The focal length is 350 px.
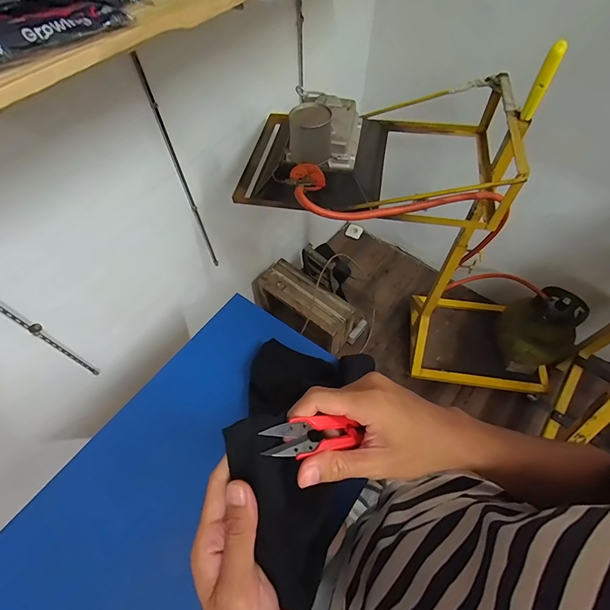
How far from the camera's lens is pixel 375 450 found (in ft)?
0.84

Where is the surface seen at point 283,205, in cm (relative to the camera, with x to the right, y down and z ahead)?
(-5.0, -23.5, 83.8)

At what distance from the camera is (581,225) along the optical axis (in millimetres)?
1251

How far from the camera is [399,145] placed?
123.3 cm

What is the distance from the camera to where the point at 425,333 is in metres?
1.45

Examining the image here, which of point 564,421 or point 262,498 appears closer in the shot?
point 262,498

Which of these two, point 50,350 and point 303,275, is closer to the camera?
point 50,350

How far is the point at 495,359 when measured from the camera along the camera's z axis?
149.9 centimetres

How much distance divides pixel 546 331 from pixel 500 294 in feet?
1.32

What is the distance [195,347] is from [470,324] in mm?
1261

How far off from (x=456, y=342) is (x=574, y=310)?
1.478 ft

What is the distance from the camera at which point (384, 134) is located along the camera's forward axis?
99.4 cm

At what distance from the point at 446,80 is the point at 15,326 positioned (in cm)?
148.7

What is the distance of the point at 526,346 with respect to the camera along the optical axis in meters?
1.35

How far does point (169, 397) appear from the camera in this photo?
0.91 m

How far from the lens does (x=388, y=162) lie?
1346 mm

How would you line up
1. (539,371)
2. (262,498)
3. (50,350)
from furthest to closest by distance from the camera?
(539,371) → (50,350) → (262,498)

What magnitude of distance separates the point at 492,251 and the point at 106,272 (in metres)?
1.45

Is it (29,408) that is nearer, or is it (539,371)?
(29,408)

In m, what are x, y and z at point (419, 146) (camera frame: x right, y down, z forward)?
(0.375, -0.523, 1.166)

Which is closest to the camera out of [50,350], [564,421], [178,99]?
[50,350]

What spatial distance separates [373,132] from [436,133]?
18.5 centimetres

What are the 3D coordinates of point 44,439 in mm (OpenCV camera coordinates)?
(-736, 380, 1000)
